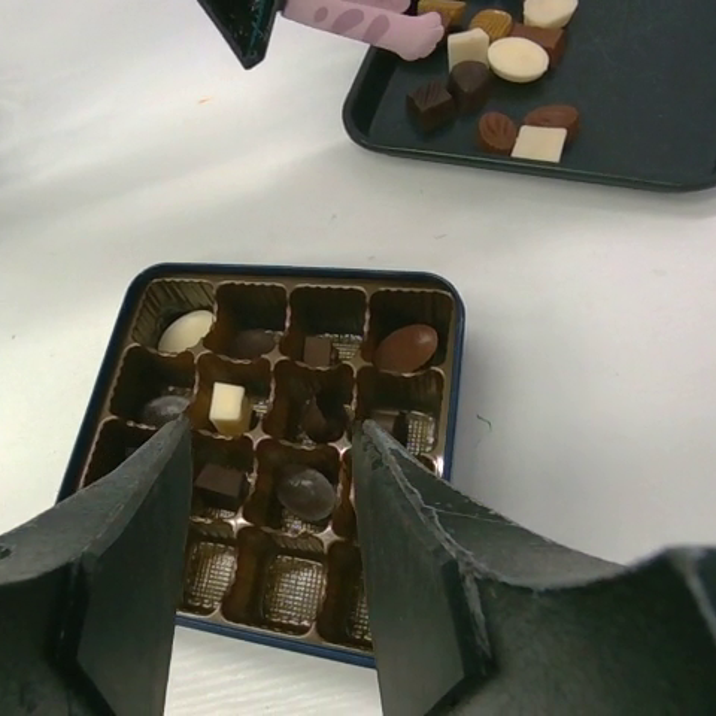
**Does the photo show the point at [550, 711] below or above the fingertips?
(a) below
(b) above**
(a) below

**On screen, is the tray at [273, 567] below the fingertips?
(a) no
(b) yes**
(b) yes

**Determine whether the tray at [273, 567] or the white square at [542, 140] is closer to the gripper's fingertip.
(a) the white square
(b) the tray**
(b) the tray

